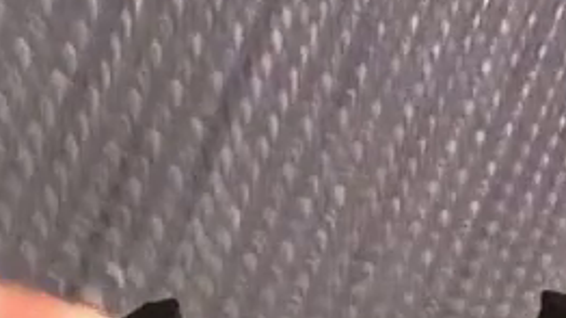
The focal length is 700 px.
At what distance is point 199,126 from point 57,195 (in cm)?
3.5

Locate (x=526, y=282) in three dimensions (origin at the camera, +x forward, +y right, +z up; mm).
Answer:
(208, 73, -37)

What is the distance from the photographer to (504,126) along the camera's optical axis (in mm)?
197

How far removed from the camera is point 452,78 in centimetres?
18.7

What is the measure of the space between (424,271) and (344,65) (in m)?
0.061

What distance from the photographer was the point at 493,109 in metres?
0.194

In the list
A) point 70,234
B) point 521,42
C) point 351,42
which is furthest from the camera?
point 521,42

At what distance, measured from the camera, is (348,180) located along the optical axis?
0.178 metres

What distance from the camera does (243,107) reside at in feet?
0.537

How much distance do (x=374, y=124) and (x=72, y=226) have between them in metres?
0.078

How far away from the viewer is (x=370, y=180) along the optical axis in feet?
0.593

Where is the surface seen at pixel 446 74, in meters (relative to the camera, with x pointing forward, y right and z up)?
(0.186, 0.043, 0.022)

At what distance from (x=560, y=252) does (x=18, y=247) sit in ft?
0.509

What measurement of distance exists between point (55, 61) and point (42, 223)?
0.112 feet

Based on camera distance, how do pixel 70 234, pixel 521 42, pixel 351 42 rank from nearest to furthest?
pixel 70 234
pixel 351 42
pixel 521 42

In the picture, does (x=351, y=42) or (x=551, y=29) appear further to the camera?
(x=551, y=29)

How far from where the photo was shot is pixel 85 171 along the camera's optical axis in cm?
15.2

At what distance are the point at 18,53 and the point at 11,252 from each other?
0.136ft

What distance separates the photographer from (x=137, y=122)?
0.507ft

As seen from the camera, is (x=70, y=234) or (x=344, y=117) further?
(x=344, y=117)

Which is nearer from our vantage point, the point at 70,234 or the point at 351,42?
the point at 70,234

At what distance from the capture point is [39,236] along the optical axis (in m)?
0.149

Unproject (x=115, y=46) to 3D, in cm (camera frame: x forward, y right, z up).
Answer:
(15.1, -3.6, 2.4)
